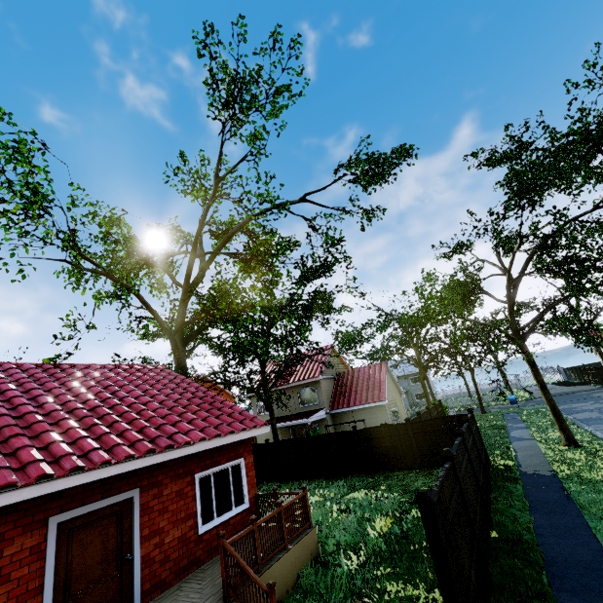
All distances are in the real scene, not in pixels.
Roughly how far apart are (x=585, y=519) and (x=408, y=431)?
26.0ft

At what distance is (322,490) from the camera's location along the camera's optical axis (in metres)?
15.7

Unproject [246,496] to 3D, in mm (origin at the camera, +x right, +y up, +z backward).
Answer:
(-1719, -6124, -9877)

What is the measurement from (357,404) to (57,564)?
23.4 m

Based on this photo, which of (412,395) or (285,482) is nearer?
(285,482)

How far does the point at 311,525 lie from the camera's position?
358 inches

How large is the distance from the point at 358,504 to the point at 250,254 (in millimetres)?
17632

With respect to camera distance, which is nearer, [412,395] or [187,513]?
[187,513]

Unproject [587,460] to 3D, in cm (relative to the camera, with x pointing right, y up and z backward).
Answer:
(1180, -653, -1299)

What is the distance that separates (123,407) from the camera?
871 centimetres

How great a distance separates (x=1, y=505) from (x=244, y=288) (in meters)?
14.6

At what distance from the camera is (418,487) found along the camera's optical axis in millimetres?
13108

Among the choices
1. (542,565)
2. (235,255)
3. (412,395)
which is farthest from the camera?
(412,395)

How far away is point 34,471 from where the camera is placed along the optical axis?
5.42 metres

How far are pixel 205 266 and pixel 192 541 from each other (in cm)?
1810

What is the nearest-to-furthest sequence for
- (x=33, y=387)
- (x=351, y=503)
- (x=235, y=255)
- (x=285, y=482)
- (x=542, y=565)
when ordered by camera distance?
(x=542, y=565) → (x=33, y=387) → (x=351, y=503) → (x=285, y=482) → (x=235, y=255)

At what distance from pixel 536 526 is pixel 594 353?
56.0 metres

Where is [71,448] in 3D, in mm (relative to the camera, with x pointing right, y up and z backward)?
(-4746, -3030, -6447)

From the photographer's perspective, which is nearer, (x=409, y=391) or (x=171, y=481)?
(x=171, y=481)

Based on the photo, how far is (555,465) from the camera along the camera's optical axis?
13.0 meters

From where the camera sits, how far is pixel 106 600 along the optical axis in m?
6.18

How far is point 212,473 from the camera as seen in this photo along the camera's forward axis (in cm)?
913

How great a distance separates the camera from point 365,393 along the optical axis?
27546 mm
